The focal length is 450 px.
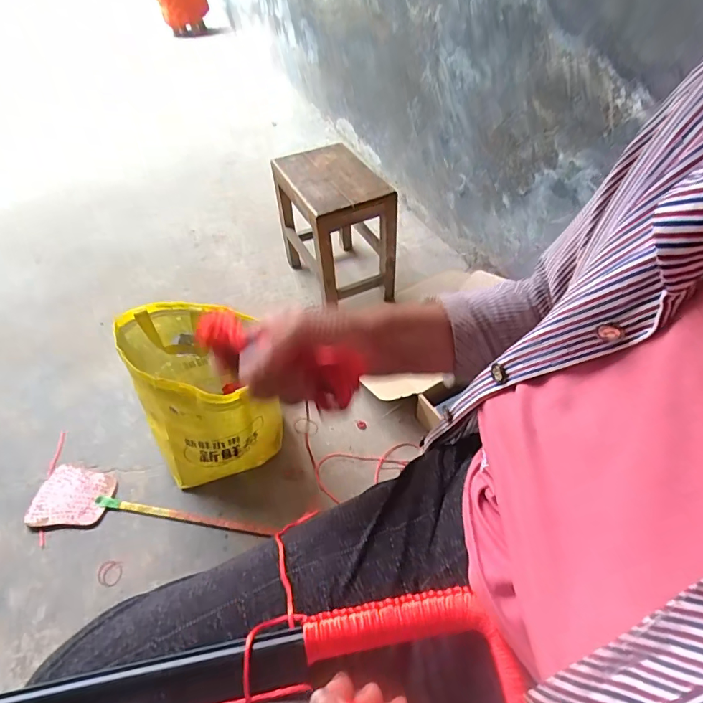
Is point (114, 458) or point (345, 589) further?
point (114, 458)

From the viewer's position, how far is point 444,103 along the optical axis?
1050mm

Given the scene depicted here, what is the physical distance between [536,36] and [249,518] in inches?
37.55

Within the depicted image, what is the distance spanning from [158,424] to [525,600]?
0.61 meters

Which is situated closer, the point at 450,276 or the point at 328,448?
the point at 328,448

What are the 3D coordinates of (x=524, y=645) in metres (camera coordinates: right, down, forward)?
(0.094, 0.159, 0.243)

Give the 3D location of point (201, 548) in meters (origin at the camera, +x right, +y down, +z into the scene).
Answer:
(-0.248, 0.325, 0.741)

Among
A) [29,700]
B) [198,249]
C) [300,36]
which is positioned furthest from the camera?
[300,36]

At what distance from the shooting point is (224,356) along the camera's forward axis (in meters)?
0.37

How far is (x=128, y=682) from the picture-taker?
250 mm

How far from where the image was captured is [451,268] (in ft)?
3.75

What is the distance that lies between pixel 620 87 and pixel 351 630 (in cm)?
79.7

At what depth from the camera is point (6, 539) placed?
77.3 centimetres

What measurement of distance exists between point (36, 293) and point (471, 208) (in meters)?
1.13

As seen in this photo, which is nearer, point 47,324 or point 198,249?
point 47,324

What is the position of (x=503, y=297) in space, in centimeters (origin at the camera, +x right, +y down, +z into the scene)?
(14.2, -5.1, 41.9)

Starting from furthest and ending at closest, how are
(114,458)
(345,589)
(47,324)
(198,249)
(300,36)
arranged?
(300,36)
(198,249)
(47,324)
(114,458)
(345,589)

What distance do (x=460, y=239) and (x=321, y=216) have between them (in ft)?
1.44

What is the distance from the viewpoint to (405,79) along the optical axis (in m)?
1.18

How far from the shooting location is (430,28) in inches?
39.39

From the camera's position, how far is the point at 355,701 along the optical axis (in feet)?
0.84

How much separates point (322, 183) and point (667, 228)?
2.638 ft

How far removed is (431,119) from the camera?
1117mm
